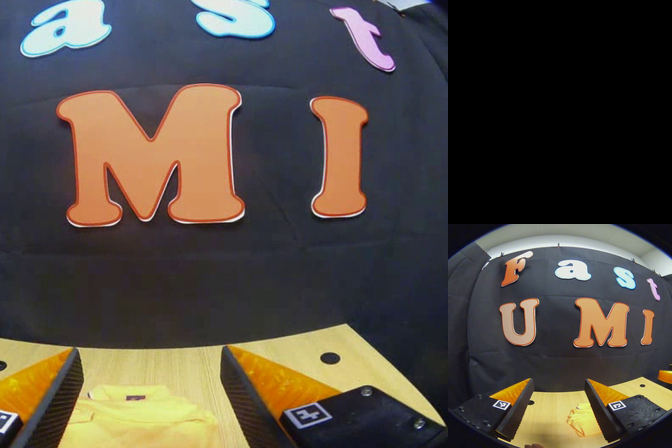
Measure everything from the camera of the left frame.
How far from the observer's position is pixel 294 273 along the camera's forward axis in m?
0.599

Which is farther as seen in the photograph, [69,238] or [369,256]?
[369,256]

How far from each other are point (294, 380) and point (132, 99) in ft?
1.707

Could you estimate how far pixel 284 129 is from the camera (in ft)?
1.649

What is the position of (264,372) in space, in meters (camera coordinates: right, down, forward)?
(0.025, 0.081, 0.116)

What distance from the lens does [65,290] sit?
0.523 meters

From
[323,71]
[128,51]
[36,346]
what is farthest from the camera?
[36,346]

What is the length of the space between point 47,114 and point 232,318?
2.151 feet

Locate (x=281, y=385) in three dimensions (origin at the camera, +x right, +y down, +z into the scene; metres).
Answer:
(0.032, 0.080, 0.103)

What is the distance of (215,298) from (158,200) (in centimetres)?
27.8

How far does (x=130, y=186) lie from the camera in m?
0.482

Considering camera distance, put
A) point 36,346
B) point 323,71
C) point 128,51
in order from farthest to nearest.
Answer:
1. point 36,346
2. point 323,71
3. point 128,51

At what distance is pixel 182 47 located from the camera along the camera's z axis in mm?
432

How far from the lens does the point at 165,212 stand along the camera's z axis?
20.04 inches

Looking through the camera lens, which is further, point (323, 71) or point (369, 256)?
point (369, 256)

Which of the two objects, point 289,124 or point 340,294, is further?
point 340,294

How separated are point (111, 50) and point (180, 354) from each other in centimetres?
79.3

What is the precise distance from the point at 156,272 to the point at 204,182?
23.0 centimetres

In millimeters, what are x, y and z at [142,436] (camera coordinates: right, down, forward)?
(-100, 408, 312)

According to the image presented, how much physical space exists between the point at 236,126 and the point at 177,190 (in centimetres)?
18.1

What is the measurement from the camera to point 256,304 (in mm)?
613

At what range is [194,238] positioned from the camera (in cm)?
53.4

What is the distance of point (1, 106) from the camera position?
38.8cm
